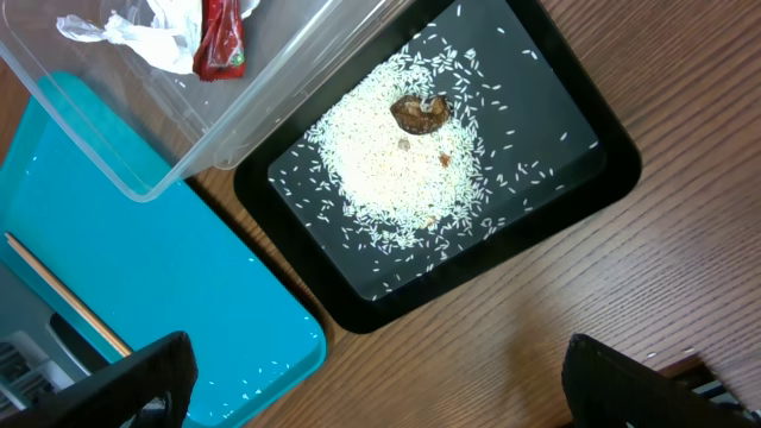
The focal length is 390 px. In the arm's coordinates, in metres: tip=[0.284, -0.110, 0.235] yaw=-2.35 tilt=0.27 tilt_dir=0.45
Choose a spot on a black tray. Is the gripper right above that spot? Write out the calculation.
Black tray: at (350, 275)
Where the gripper would land: (453, 160)
Error right in the image ≈ -0.091 m
Error up in the image ≈ -0.119 m
Image right, in the arm's axes = (cos(yaw), sin(yaw)) = (cos(-2.35), sin(-2.35)) = (-0.703, -0.711)
Image up, in the arm's axes = (-sin(yaw), cos(yaw)) = (0.711, -0.703)
Move = error right · image right + error up · image up = -0.091 · (-0.703, -0.711) + (-0.119) · (0.711, -0.703) = (-0.021, 0.148) m
Goal = tip + move = (0.284, -0.110) + (-0.021, 0.148) = (0.263, 0.038) m
Distance to move = √((-0.021)² + 0.148²) = 0.149 m
Lined up (within 0.02 m)? 0.149 ≥ 0.02, so no
